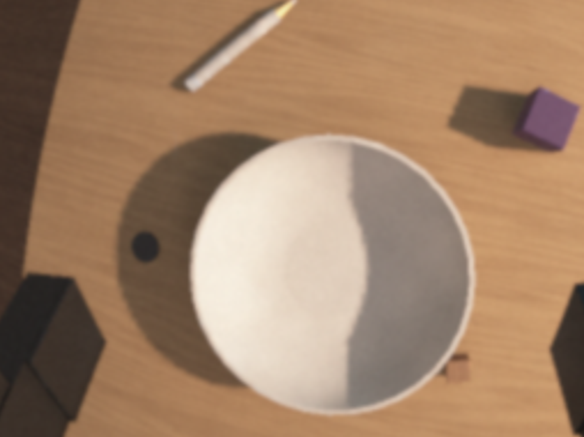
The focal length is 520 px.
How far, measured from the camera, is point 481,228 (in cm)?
35.1

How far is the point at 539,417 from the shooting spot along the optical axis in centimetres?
35.0

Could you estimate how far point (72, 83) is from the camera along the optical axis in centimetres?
40.8

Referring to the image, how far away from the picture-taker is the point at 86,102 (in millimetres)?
406

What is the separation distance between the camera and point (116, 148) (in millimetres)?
402

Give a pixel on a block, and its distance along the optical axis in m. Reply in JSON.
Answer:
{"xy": [458, 369], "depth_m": 0.344}

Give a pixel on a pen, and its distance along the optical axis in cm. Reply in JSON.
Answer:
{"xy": [237, 47], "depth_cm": 36.7}

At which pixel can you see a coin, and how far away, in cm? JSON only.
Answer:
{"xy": [146, 247], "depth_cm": 39.9}

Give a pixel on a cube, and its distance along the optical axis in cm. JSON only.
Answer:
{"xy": [546, 120], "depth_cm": 30.7}

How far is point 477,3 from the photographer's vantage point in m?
0.340

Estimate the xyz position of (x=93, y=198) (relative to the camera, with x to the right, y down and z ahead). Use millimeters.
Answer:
(-163, -13, 409)

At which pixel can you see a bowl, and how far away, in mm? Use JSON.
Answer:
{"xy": [332, 274], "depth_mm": 370}

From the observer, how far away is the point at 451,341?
0.317 m

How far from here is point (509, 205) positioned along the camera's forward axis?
0.346 metres
